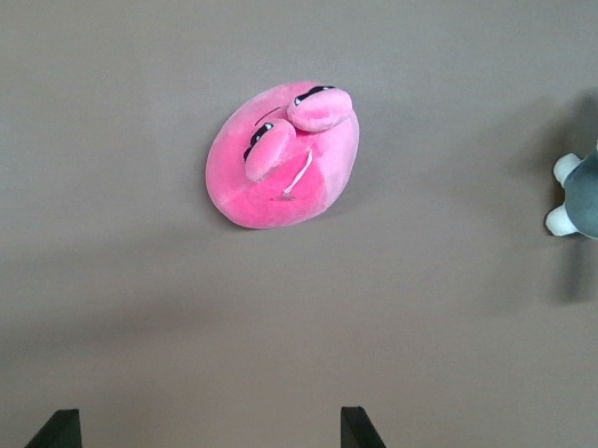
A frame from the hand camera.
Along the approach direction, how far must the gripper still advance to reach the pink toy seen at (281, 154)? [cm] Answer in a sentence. The gripper's remaining advance to be level with the pink toy seen at (281, 154) is 27.3 cm.
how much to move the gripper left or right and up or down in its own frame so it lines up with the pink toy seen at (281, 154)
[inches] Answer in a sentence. The in-plane displacement from the gripper axis to the pink toy seen at (281, 154) amounts to 2.1 in to the right and 4.9 in up.
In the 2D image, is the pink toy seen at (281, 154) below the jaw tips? No.
